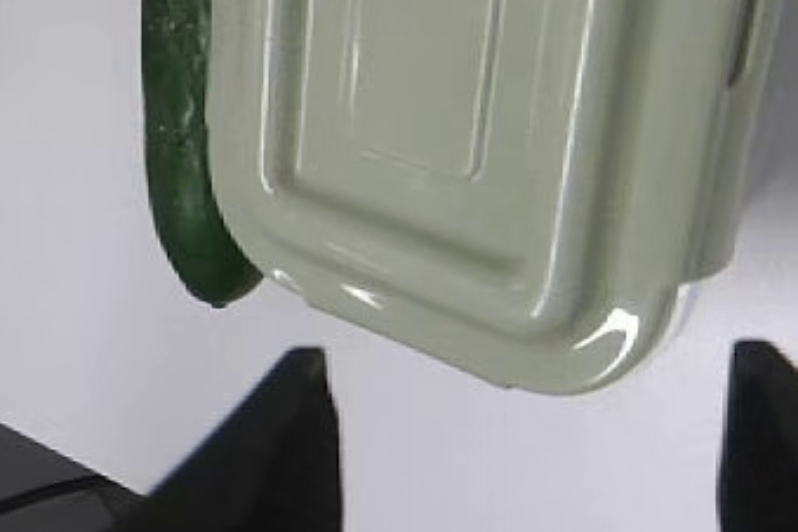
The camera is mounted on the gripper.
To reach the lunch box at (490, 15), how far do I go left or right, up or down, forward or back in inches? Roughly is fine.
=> Should be 0 inches to the left, 1 inch up and 3 inches forward.
